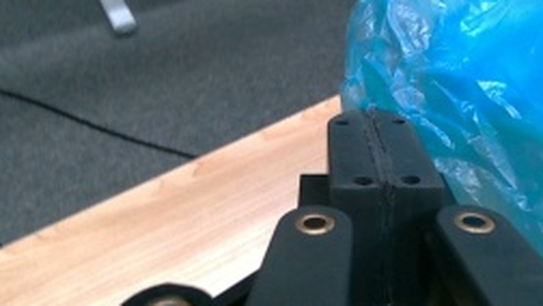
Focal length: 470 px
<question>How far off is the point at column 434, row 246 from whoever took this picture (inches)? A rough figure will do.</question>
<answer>3 in</answer>
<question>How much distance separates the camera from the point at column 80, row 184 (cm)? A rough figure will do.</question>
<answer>116 cm</answer>
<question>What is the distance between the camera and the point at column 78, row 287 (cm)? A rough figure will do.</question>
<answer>38 cm</answer>
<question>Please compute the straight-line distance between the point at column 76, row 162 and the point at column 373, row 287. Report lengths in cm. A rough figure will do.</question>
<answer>121 cm</answer>
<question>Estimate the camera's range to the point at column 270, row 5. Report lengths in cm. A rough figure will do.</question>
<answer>156 cm</answer>
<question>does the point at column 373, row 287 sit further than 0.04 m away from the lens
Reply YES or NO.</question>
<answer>YES</answer>
